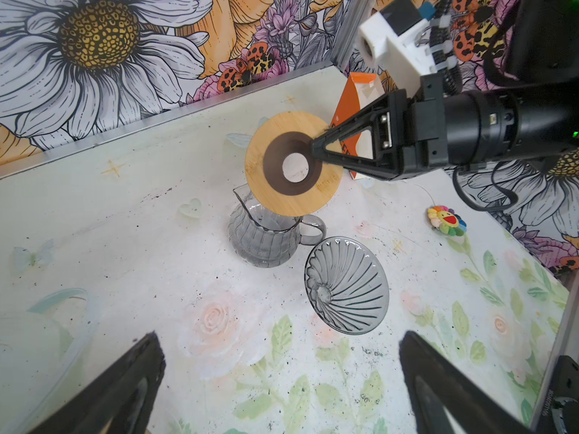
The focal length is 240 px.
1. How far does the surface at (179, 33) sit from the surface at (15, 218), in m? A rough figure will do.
In the real scene, the surface at (15, 218) and the surface at (179, 33) are separated by 0.34m, point to point.
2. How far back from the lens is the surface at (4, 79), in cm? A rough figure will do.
Measured from the camera, the surface at (4, 79) is 29cm away.
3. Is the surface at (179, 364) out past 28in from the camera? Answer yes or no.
No.
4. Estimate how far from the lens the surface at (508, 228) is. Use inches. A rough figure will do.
Relative to the camera, the surface at (508, 228) sits at a depth of 24in.
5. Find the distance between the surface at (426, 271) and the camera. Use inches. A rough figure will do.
In camera coordinates, the surface at (426, 271) has a depth of 17in.
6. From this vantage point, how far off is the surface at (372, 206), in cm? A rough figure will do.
Looking through the camera, the surface at (372, 206) is about 47cm away.
